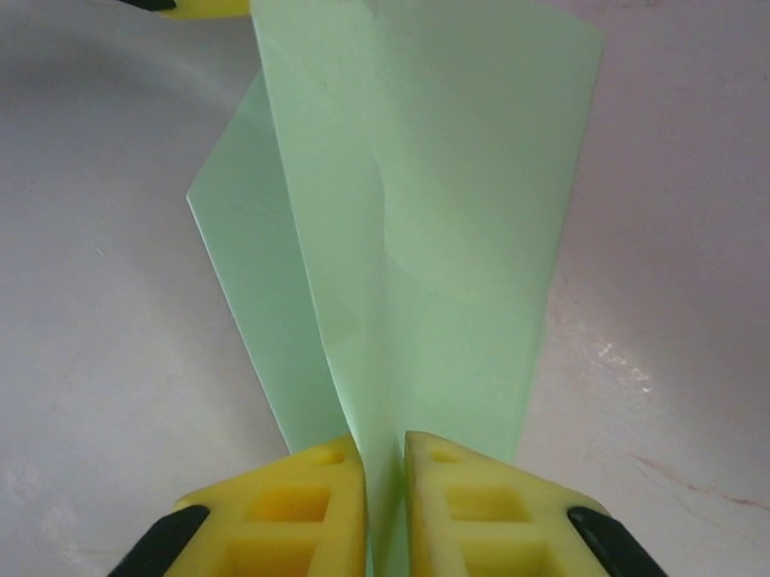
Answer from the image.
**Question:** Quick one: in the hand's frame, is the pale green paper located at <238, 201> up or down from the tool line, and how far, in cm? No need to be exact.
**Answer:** Go 4cm up.

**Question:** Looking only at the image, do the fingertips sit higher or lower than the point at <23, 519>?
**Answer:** In the image, the fingertips appear higher than the point at <23, 519>.

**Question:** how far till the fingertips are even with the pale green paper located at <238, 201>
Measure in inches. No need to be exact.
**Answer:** Roughly 2in ahead of the tips.

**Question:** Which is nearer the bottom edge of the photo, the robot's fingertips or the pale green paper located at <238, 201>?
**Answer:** The robot's fingertips are closer to the bottom edge than the pale green paper located at <238, 201>.

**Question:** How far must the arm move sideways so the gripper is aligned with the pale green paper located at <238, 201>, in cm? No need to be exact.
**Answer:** 4cm to the left.

